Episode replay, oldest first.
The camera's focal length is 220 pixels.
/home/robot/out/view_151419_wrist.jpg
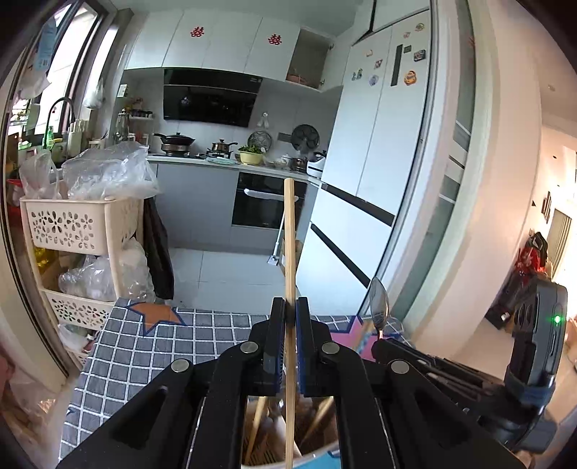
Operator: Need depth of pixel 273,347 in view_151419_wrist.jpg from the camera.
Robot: 8.0 cm
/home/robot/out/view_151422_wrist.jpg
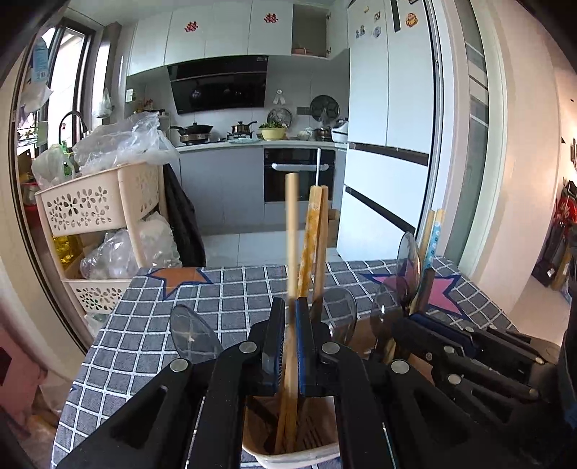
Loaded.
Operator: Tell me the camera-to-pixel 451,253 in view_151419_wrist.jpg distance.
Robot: 53.3 cm
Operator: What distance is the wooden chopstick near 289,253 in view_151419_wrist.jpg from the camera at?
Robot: 13.3 cm
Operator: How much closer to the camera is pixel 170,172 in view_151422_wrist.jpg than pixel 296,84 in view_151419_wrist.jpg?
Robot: 100.7 cm
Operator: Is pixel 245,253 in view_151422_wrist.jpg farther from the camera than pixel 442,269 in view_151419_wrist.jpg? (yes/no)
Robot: yes
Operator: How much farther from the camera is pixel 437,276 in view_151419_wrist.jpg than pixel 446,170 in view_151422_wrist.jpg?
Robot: 17.6 cm
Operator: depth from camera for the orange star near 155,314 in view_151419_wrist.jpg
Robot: 42.1 cm
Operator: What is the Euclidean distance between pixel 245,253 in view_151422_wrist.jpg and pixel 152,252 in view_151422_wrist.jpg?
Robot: 114.9 cm
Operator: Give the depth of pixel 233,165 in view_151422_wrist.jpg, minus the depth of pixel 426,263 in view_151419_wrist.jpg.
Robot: 101.5 cm
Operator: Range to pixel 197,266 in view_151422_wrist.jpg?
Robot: 69.7 cm
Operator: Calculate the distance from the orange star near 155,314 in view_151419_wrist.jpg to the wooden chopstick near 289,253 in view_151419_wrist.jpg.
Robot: 44.6 cm
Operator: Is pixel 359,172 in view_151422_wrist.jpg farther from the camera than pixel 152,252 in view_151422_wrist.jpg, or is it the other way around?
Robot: pixel 359,172 in view_151422_wrist.jpg
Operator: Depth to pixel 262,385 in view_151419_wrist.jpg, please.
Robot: 6.6 cm
